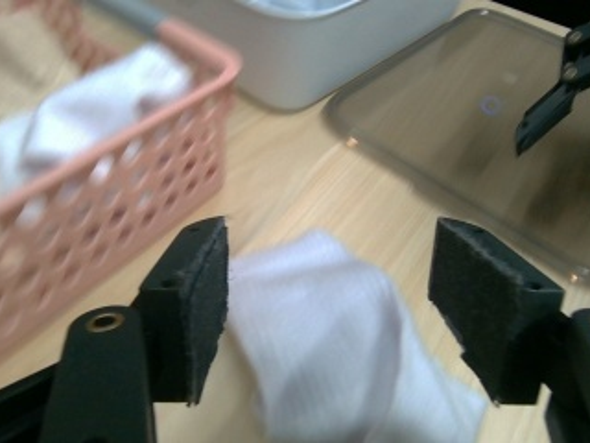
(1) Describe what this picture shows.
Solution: A gripper's two black fingers are open over a white cloth on a light wooden surface, with a pink basket holding fabric on the left, a pale container at the top and a translucent brownish-grey tray or lid on the right.
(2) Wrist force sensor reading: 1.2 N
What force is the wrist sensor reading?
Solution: The wrist force sensor reads 1.2 N.
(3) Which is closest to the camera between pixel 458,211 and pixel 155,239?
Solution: Of the two, pixel 458,211 and pixel 155,239, the one nearest the camera is pixel 155,239.
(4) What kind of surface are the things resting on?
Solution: They are resting on a light wood-look surface.
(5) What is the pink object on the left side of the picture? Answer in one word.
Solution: Basket
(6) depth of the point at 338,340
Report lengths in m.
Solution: The distance between the camera and the point at 338,340 comes out to 0.180 meters.
